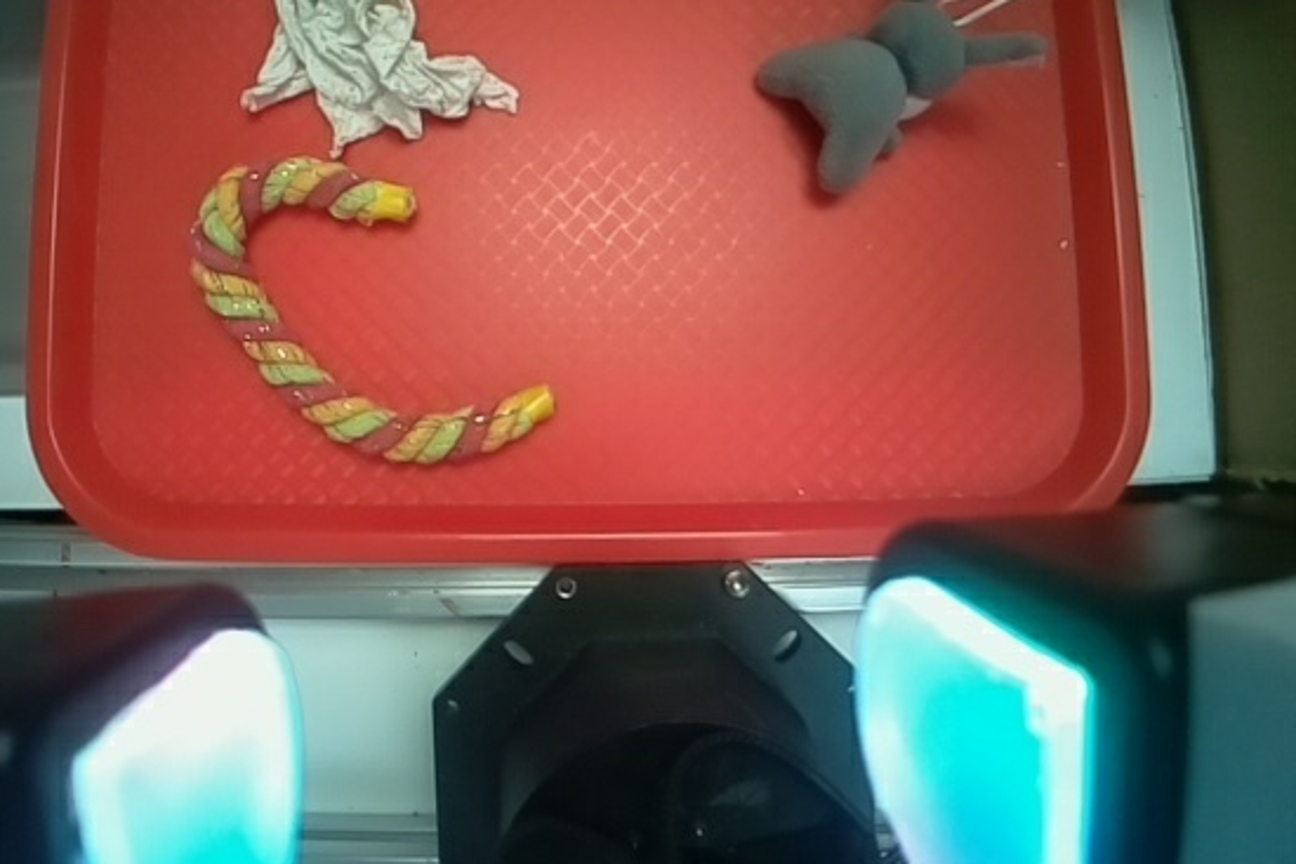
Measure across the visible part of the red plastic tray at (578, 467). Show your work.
Real size: about 42.4 cm
Edges: (38, 174), (1129, 174)
Size in pixels = 1129 - 38 = 1091 px
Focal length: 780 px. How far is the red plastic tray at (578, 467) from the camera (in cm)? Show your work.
Distance = focal length * real size / size in pixels = 780 * 42.4 / 1091 = 30.3 cm
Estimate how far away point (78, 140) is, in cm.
29.8
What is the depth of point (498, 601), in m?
0.299
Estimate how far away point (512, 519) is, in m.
0.292
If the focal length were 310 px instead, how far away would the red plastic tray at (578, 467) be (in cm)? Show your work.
Distance = focal length * real size / size in pixels = 310 * 42.4 / 1091 = 12.0 cm
